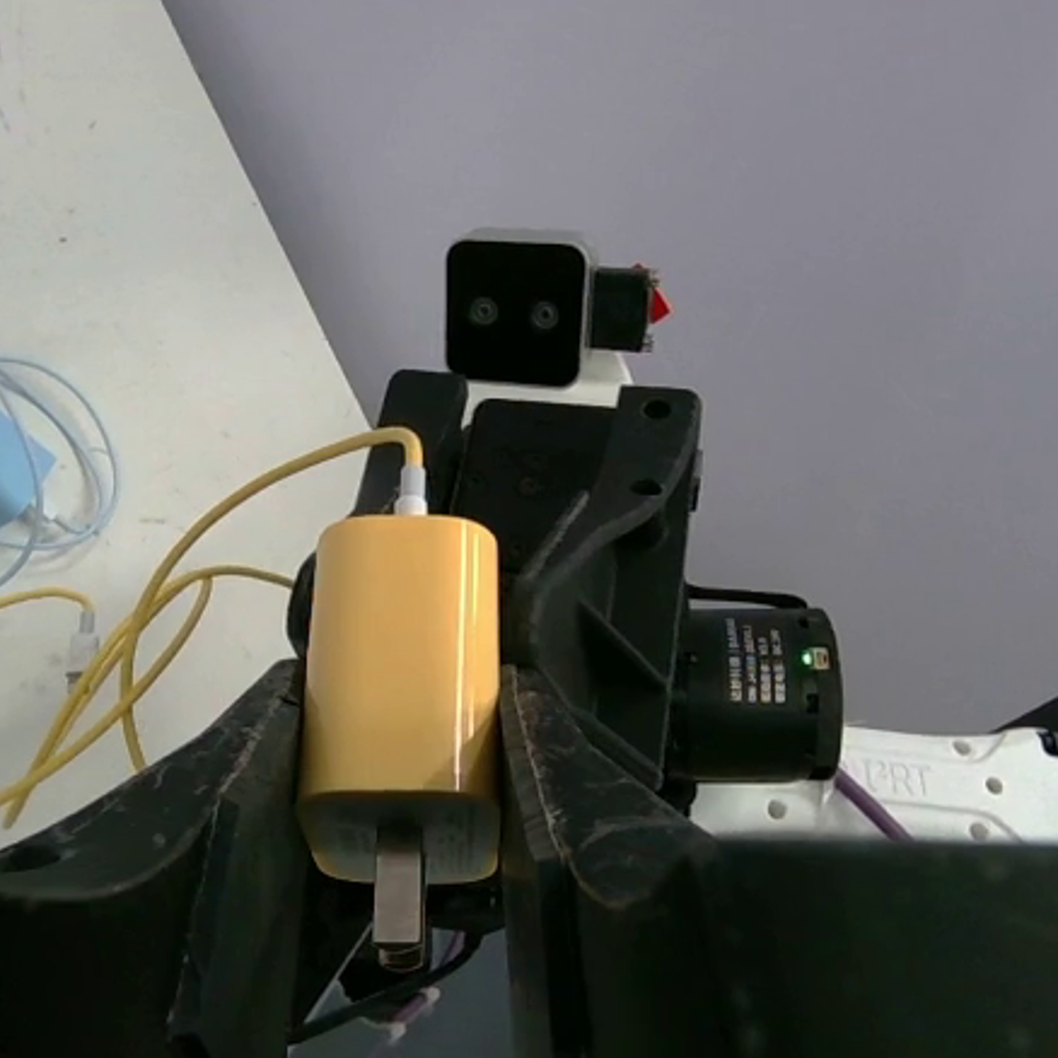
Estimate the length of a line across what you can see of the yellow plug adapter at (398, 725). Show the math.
True span ≈ 6.2 cm
Opposite edges: (398, 515), (398, 967)
Span in the image = 967 - 515 = 452 px
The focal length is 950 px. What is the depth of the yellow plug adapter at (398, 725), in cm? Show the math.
Distance from the camera = focal length · true span / span in the image = 950 · 6.2 / 452 = 13.0 cm
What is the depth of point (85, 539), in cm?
48.1
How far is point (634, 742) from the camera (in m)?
0.202
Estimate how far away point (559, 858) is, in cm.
7.6
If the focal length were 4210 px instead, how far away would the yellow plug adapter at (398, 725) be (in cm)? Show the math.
Distance from the camera = focal length · true span / span in the image = 4210 · 6.2 / 452 = 57.7 cm
